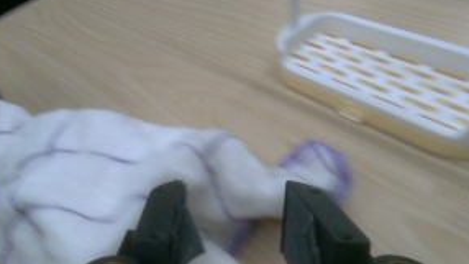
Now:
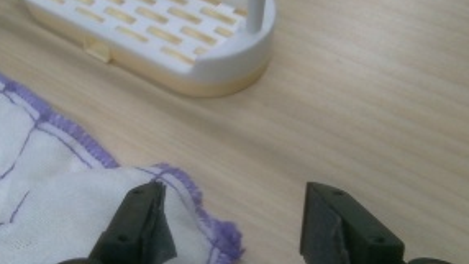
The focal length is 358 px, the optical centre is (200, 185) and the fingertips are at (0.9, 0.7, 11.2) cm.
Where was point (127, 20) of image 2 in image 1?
[379, 90]
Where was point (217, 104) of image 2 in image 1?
out of view
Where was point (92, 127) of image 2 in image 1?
[354, 173]
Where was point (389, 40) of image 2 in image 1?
out of view
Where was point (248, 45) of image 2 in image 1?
out of view
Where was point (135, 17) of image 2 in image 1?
[387, 87]
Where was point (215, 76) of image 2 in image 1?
out of view
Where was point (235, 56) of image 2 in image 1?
out of view
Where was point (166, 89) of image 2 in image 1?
[420, 149]
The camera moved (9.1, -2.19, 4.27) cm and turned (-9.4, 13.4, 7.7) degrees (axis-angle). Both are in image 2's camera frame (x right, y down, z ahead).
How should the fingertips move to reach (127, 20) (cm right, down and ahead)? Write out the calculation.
In image 1: (379, 90)
Lens distortion: small
Without the rotation = (379, 90) rotated by (9.4, -13.4, -7.7) degrees = (274, 17)
Parallax in x = 274 - 127 = 147 px
Pixels from centre = 274 - 200 = 74 px
Depth = (focal length · move right - pixels from centre · move ahead) / parallax = (358 · 9.1 - 74 · 4.27) / 147 = (3257.8 - 315.98) / 147 = 2941.82 / 147 = 20.0 cm
Right of the camera = (x - centre x) · depth / focal length = (127 - 200) · 20.0 / 358 = -4.1 cm
Down from the camera = (y - centre y) · depth / focal length = (20 - 185) · 20.0 / 358 = -9.2 cm
From the fingertips = (right, down, depth) - fingertips = (-4.1, -9.2, 20.0) - (0.9, 0.7, 11.2) = (-5.0, -9.9, 8.8) cm
Would the fingertips close on that exact spot? no
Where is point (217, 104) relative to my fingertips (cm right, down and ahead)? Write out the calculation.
In image 1: out of view, so can't triangulate
Estimated depth ≈ 18.0 cm
Right of the camera = (x - centre x) · depth / focal length = (217 - 200) · 18.0 / 358 = 0.9 cm
Down from the camera = (y - centre y) · depth / focal length = (104 - 185) · 18.0 / 358 = -4.1 cm
From the fingertips = (right, down, depth) - fingertips = (0.9, -4.1, 18.0) - (0.9, 0.7, 11.2) = (0.0, -4.8, 6.8) cm
Would the fingertips close on that exact spot? no
